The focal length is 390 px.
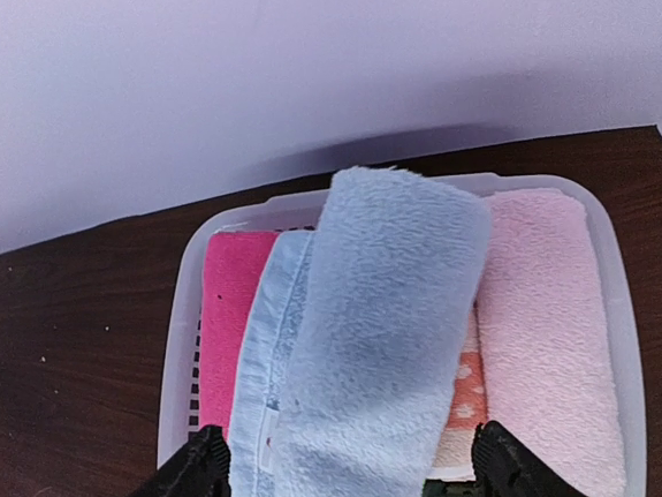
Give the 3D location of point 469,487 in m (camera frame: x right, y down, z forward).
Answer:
(0.078, 0.139, 0.187)

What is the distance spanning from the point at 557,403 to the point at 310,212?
173 mm

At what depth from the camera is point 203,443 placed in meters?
0.081

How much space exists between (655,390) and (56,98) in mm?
533

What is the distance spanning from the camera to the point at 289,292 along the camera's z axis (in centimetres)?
17.9

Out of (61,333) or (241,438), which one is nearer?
(241,438)

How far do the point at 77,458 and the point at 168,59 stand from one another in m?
0.421

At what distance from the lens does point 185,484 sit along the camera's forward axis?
6.6 cm

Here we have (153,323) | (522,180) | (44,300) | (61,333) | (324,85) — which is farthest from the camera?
(44,300)

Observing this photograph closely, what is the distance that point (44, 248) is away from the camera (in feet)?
1.583

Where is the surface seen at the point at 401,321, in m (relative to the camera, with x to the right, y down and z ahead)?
(0.027, 0.028, 0.149)

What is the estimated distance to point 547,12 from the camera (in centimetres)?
19.5

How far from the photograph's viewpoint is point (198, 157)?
342 millimetres

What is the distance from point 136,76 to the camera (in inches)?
9.76

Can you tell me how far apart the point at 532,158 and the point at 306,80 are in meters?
0.209

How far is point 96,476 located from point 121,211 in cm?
30.9

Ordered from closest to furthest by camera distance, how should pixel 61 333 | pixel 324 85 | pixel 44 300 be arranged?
pixel 324 85 < pixel 61 333 < pixel 44 300

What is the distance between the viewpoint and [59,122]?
0.281m

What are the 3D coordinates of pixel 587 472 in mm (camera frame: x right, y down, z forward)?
(109, 97, 123)

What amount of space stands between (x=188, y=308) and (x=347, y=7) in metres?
0.212

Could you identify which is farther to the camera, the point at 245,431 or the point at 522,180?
the point at 522,180

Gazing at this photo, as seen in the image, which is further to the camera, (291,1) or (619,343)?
(291,1)

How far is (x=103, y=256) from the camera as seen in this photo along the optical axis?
42.8cm
